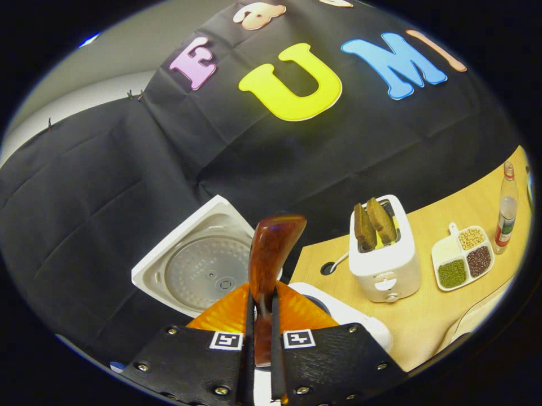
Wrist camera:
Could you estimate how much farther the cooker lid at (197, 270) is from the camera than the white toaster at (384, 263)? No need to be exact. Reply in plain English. 40 millimeters farther.
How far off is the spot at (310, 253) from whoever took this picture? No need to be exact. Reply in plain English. Maybe 699 millimeters.
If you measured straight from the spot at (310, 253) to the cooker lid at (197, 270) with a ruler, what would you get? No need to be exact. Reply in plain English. Looks like 515 millimeters.
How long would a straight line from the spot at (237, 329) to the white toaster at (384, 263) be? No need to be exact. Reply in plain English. My estimate is 275 millimeters.
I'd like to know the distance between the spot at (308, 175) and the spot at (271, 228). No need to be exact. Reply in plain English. Roughly 638 millimeters in a straight line.
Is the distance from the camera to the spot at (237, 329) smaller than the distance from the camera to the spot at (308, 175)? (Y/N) Y
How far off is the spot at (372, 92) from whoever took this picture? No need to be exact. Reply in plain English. 413 millimeters or so.
